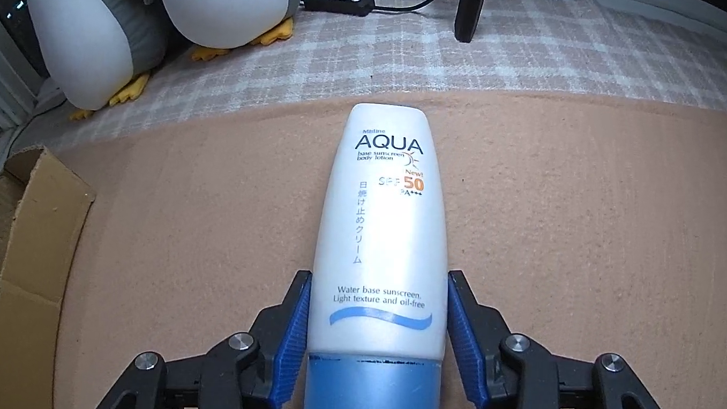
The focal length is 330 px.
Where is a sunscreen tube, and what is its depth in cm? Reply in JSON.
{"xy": [377, 313], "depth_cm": 9.3}
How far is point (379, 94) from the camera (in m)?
0.199
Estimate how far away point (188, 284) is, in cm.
15.2
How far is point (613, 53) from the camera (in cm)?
20.2
